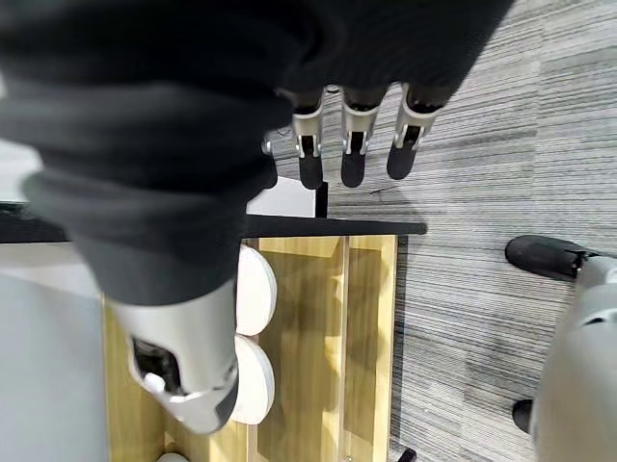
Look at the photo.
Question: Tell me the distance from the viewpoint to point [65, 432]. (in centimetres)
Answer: About 39.1 centimetres.

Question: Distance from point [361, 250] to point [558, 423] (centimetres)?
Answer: About 48.5 centimetres.

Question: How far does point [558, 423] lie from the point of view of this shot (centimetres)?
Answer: About 15.1 centimetres.

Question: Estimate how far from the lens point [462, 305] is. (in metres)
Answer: About 0.611 metres.

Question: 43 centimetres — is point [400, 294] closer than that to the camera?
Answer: No.

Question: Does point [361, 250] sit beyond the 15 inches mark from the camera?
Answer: Yes.

